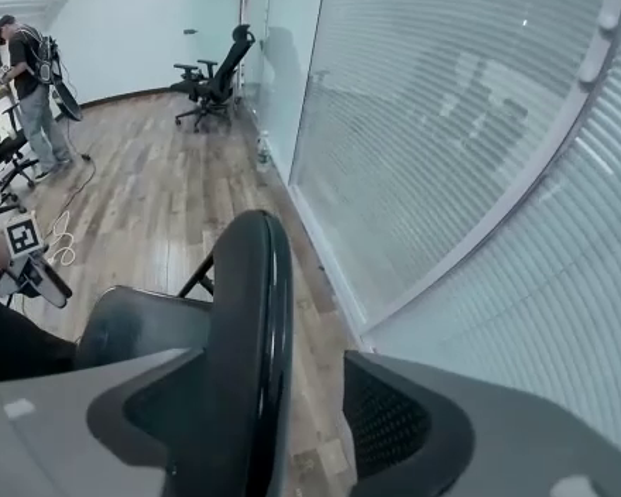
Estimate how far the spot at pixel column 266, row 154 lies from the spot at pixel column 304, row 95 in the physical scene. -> 59.0 cm
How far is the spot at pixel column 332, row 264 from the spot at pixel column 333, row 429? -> 78.1 cm
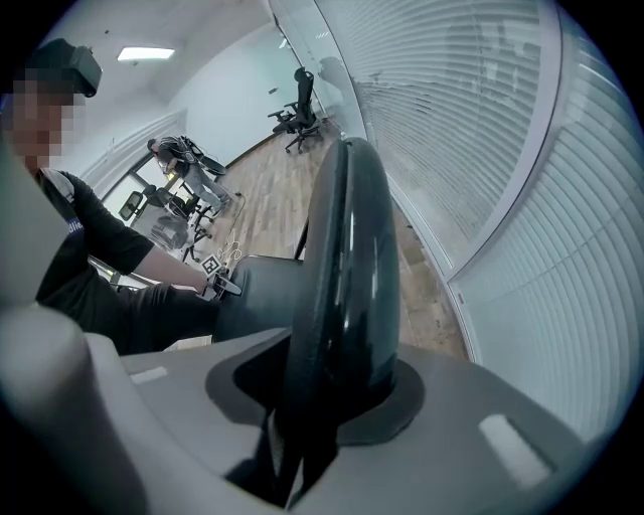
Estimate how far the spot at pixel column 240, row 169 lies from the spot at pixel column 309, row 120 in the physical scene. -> 210.2 cm
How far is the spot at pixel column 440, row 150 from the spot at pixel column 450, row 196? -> 18.0 cm
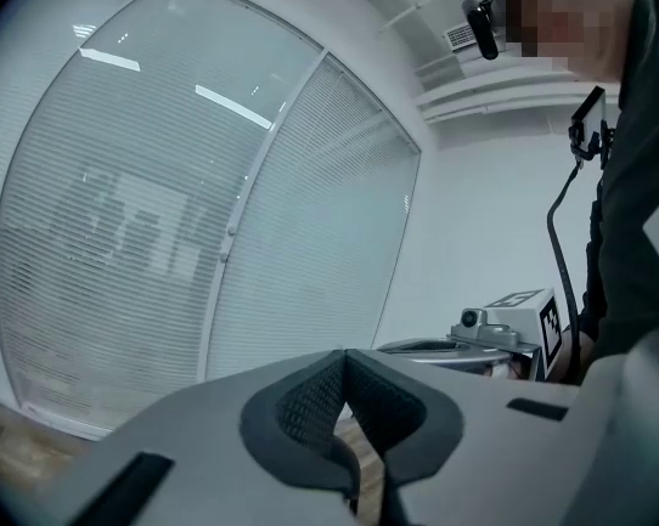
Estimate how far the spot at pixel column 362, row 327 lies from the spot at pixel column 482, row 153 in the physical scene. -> 159.2 cm
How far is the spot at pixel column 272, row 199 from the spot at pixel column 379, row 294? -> 88.3 cm
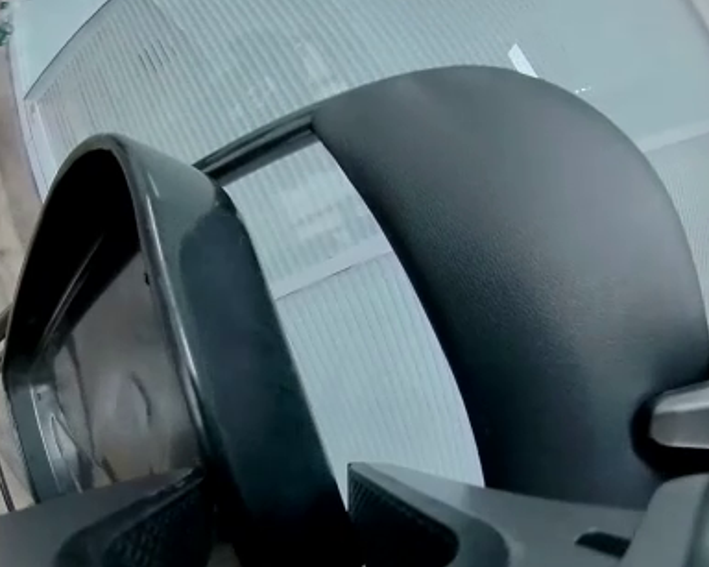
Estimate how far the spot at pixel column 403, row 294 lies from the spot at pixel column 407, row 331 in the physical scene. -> 8.8 cm
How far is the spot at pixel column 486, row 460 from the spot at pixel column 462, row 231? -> 12.5 cm
